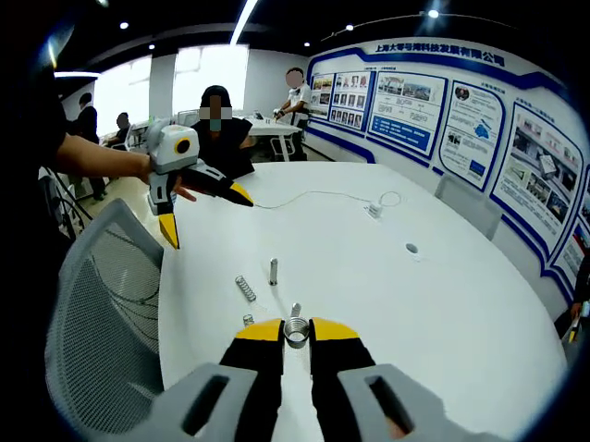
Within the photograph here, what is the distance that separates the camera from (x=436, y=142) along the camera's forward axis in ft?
5.424

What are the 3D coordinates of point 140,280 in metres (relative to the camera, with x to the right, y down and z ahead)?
(-0.301, 0.112, 0.277)

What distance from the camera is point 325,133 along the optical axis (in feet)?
12.427

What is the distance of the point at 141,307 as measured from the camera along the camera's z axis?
24.7 centimetres

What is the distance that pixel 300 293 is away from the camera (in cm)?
32.6

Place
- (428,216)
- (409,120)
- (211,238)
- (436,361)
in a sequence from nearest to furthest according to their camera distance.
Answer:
(436,361) < (211,238) < (428,216) < (409,120)

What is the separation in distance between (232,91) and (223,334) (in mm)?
4780

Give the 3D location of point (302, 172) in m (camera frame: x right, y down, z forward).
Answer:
(0.034, -0.212, 0.834)

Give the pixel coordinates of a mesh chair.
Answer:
(101, 304)

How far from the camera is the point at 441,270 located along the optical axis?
1.307ft

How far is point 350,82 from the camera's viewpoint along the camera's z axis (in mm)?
2717

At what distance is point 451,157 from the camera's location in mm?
1523

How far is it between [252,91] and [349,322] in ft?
15.869

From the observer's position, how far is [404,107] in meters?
1.922

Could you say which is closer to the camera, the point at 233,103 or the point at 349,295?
the point at 349,295

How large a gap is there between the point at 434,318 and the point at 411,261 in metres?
0.170

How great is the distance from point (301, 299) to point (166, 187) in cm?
28.1

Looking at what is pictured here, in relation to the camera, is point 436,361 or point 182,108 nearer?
point 436,361
